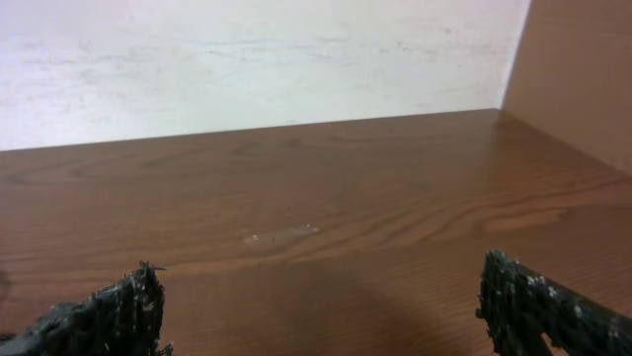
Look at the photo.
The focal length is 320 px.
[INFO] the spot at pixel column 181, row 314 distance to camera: 276 millimetres
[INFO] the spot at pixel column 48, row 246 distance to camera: 348 millimetres
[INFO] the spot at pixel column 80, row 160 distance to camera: 513 millimetres
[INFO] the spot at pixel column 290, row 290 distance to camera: 297 millimetres
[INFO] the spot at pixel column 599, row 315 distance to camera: 59 millimetres
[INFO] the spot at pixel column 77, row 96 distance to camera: 525 millimetres
